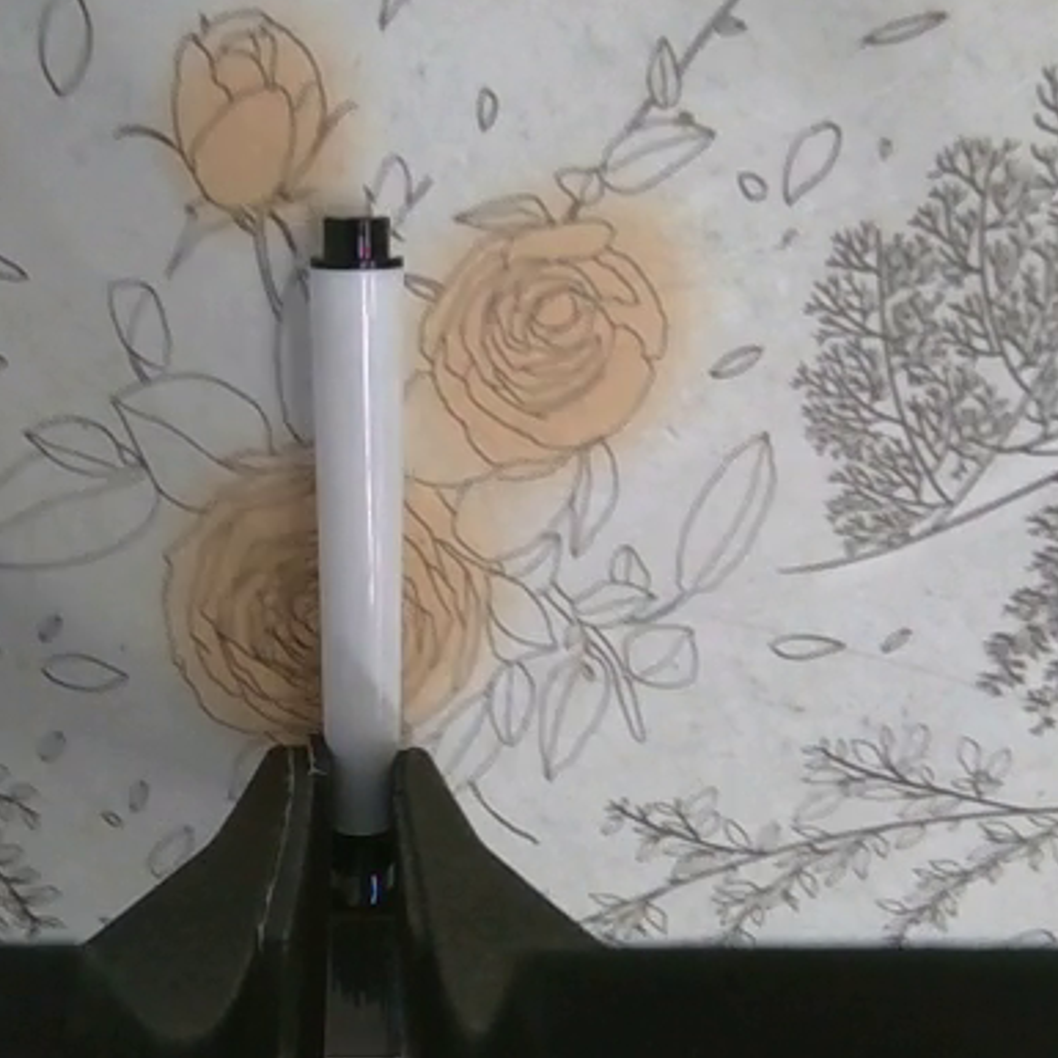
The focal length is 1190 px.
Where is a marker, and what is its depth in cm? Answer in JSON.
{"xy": [358, 270], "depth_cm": 12.3}
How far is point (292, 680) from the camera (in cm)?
14.7
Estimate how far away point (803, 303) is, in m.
0.131
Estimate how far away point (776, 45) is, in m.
0.121
